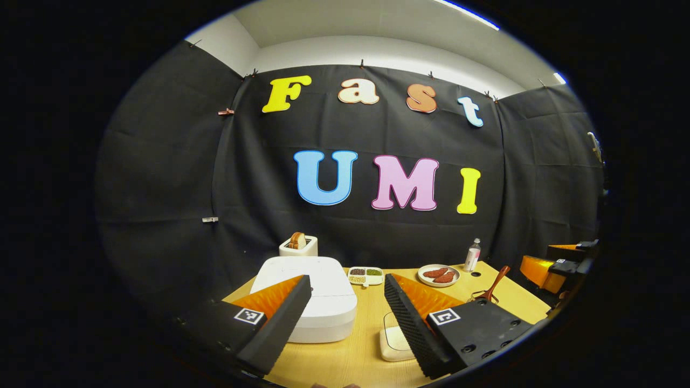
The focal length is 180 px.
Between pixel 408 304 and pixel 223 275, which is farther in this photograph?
pixel 223 275

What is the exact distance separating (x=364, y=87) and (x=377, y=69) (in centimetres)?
23.4

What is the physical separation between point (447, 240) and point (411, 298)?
35.74 inches

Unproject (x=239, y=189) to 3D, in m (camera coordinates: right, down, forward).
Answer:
(-0.613, -0.061, 0.854)

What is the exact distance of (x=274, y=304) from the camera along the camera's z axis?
0.078 m

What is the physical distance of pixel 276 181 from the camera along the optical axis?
865 mm

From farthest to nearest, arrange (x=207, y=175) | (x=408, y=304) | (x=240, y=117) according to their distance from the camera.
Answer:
1. (x=240, y=117)
2. (x=207, y=175)
3. (x=408, y=304)

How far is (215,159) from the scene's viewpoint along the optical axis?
31.19 inches

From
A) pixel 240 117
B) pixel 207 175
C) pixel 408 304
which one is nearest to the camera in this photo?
pixel 408 304

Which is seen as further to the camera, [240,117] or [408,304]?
[240,117]

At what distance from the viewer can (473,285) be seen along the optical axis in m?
0.489

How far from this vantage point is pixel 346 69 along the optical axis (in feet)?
2.804

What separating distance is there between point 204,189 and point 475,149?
1.579m

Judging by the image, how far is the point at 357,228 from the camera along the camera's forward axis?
850 millimetres

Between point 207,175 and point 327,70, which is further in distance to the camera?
point 327,70

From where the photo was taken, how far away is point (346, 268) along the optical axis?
0.784 m

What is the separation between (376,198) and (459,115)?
804 millimetres

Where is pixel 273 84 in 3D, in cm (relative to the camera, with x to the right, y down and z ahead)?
(-50.8, -90.0, 86.2)

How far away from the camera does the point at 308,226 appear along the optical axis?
2.823 feet

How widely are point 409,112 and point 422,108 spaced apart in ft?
0.285

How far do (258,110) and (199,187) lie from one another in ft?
2.134

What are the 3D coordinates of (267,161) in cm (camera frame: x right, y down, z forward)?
(-43.7, -23.2, 86.8)

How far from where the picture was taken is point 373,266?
0.849m
